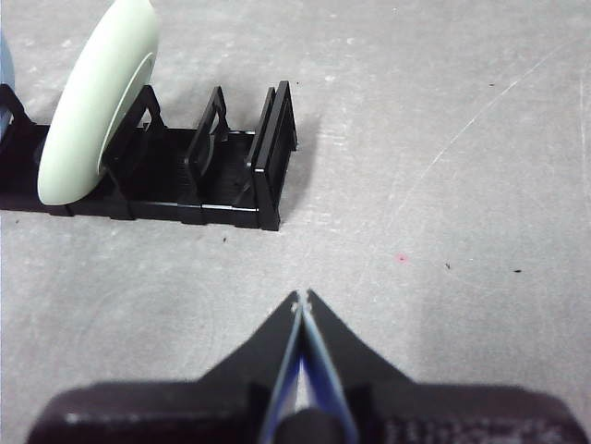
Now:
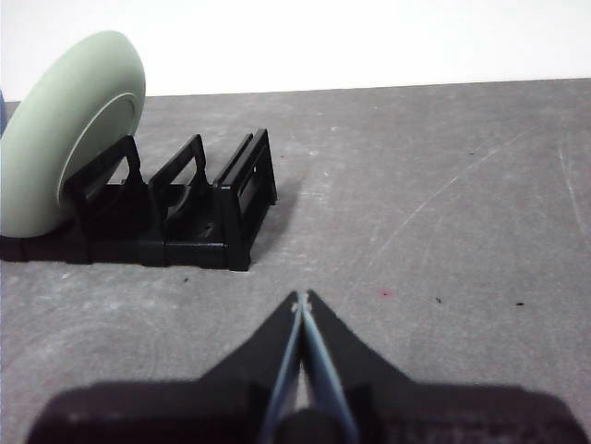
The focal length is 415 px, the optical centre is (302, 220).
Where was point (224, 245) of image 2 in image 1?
[257, 210]
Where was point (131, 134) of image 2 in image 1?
[149, 82]
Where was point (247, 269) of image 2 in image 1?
[277, 229]
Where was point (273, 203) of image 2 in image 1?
[294, 148]
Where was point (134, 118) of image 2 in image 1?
[150, 68]
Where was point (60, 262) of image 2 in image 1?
[104, 217]
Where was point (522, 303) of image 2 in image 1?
[519, 271]
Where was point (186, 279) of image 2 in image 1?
[224, 239]
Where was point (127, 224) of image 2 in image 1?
[160, 179]
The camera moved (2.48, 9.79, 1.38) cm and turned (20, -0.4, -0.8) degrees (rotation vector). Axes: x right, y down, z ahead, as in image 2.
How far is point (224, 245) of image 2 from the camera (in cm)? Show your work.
Match in image 1: (257, 210)
Lens distortion: small
With the camera's turn undone = (257, 210) rotated by (-20, 0.4, 0.8) degrees = (257, 359)
Parallax in y = 359 - 245 = 114 px
Pixels from centre = 359 - 220 = 139 px
Depth = (focal length * move down - pixels from centre * move ahead) / parallax = (415 * 9.79 - 139 * 1.38) / 114 = (4062.85 - 191.82) / 114 = 3871.03 / 114 = 34.0 cm
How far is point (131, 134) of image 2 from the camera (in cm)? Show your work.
Match in image 1: (149, 82)
Lens distortion: small
With the camera's turn undone = (149, 82) rotated by (-20, 0.4, 0.8) degrees = (161, 230)
Parallax in y = 230 - 134 = 96 px
Pixels from centre = 230 - 220 = 10 px
Depth = (focal length * move down - pixels from centre * move ahead) / parallax = (415 * 9.79 - 10 * 1.38) / 96 = (4062.85 - 13.8) / 96 = 4049.05 / 96 = 42.2 cm
